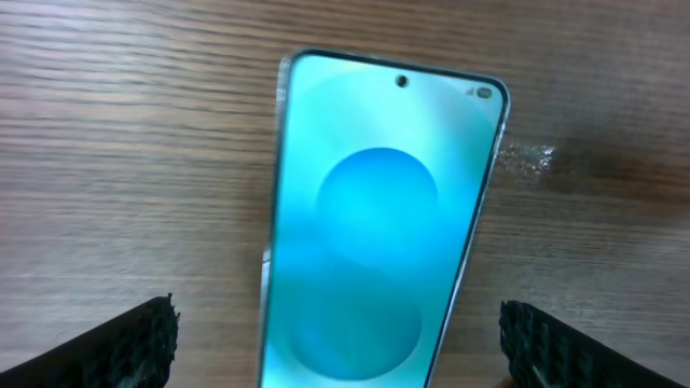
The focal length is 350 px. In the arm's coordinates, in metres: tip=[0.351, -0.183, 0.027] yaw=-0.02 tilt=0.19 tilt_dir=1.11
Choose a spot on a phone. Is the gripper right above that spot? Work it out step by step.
Phone: pixel (377, 216)
Spot straight below the gripper: (336, 271)
Error right in the picture ≈ 0.014 m
Error up in the picture ≈ 0.020 m
Picture right, in the arm's axes = (cos(yaw), sin(yaw)) = (cos(-0.02), sin(-0.02)) = (1.000, -0.020)
Picture up, in the arm's axes = (-sin(yaw), cos(yaw)) = (0.020, 1.000)
Move = error right * picture right + error up * picture up = 0.014 * (1.000, -0.020) + 0.020 * (0.020, 1.000) = (0.014, 0.020) m
Goal = tip + move = (0.351, -0.183) + (0.014, 0.020) = (0.365, -0.163) m
Distance to move = sqrt(0.014^2 + 0.020^2) = 0.024 m
Lined up (within 0.02 m)? 0.024 >= 0.02, so no
